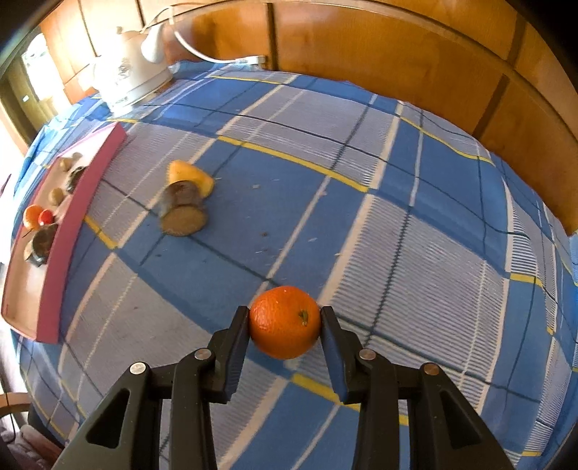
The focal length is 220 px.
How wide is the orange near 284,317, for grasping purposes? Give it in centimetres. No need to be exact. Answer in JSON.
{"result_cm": 4}
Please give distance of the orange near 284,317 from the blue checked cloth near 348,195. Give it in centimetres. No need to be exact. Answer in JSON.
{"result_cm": 12}
